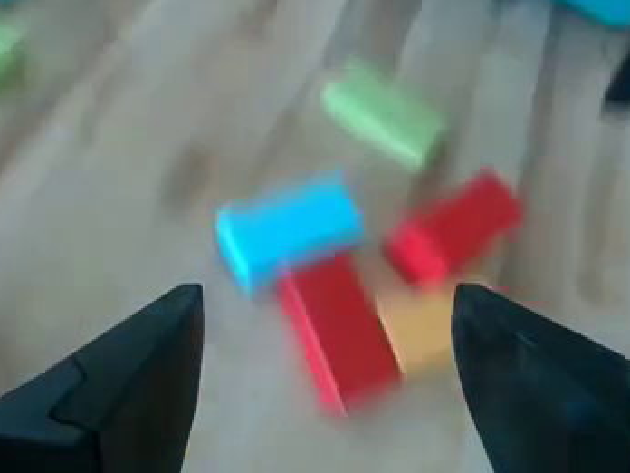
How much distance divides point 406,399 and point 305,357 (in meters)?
0.047

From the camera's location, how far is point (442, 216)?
0.861 feet

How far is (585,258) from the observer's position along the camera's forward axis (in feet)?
1.066

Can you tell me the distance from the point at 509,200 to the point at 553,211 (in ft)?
0.205

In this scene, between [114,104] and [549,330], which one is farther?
[114,104]

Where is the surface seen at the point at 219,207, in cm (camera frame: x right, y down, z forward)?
(-4.2, -1.3, 25.6)

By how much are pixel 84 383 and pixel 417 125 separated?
0.857 feet

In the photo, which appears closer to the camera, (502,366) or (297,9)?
(502,366)

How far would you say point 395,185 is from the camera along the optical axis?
29.7 cm

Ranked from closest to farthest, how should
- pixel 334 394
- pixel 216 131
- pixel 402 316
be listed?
1. pixel 334 394
2. pixel 402 316
3. pixel 216 131

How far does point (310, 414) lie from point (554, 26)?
12.71 inches

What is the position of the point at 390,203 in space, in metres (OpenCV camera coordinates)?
(0.036, -0.016, 0.291)

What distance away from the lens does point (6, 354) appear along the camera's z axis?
0.662 ft

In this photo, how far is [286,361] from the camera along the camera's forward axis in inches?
9.42

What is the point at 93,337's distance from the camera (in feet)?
0.705

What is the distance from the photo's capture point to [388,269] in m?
0.274

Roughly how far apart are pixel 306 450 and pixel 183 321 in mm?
157

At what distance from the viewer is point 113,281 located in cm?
22.6

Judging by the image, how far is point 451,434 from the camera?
25.4cm

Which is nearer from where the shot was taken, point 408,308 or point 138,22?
point 408,308

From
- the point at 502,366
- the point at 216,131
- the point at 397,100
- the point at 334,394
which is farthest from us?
the point at 397,100

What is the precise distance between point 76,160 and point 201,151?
0.054 metres

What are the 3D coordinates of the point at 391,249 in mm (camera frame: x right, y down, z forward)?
(35, 6, 270)
